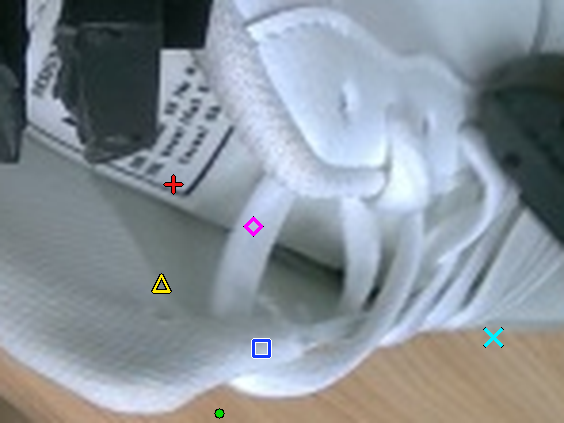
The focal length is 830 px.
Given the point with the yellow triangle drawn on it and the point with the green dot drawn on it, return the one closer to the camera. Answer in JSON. {"result": "point with the yellow triangle drawn on it"}
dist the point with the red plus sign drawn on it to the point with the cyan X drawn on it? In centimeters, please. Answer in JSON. {"result_cm": 21.5}
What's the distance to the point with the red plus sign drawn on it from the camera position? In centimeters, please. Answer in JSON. {"result_cm": 14.8}
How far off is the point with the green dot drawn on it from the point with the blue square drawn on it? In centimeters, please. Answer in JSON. {"result_cm": 18.6}
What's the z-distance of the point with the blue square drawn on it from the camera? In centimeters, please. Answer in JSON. {"result_cm": 14.2}
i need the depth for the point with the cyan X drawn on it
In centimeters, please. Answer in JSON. {"result_cm": 33.3}
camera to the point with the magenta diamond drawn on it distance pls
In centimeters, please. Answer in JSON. {"result_cm": 14.9}
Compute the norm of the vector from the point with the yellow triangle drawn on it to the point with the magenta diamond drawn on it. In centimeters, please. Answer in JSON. {"result_cm": 2.0}
